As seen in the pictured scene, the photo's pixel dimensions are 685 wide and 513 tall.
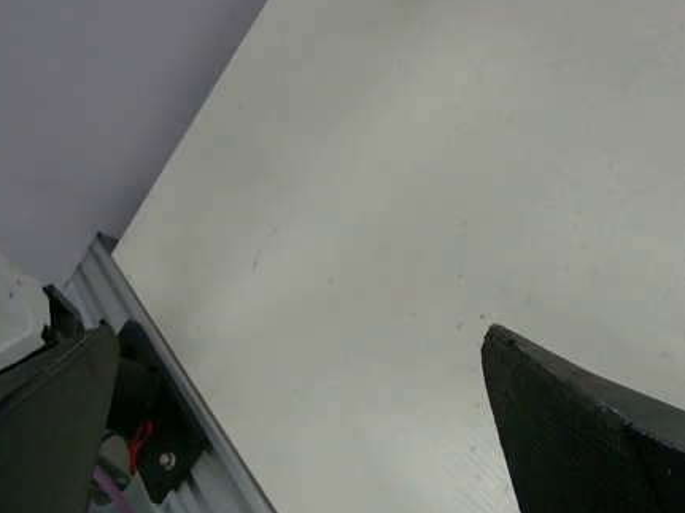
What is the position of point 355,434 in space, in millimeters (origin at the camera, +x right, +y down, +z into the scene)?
(8, 115, 407)

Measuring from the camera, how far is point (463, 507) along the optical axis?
1.122 ft

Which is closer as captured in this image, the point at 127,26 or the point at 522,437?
the point at 522,437

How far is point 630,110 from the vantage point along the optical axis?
1.195 feet

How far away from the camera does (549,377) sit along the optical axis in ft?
0.369

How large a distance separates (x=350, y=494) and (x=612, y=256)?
21.0 centimetres

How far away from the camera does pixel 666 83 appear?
1.168 ft

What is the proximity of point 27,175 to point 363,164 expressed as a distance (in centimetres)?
42.6

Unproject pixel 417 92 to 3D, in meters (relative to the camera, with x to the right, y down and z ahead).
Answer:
(0.057, -0.127, 0.489)

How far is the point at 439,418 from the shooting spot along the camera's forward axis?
0.371m

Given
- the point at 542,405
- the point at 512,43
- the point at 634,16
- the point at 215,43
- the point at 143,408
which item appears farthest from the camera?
the point at 215,43

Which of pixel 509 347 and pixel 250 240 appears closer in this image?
pixel 509 347

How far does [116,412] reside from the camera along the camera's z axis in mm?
517

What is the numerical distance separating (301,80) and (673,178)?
1.218ft

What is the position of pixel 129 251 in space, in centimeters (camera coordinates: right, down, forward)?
(-25.1, -0.6, 72.0)

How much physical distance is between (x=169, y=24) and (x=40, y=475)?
70.1 centimetres

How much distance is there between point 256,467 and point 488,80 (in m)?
0.324

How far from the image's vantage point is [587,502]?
0.098 metres

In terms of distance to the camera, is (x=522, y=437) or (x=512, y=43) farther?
(x=512, y=43)

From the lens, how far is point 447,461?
0.358 meters

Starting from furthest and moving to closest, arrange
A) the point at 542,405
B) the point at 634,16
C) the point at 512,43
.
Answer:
the point at 512,43, the point at 634,16, the point at 542,405

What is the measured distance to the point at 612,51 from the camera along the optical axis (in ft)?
1.268

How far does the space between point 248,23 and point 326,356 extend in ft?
1.609
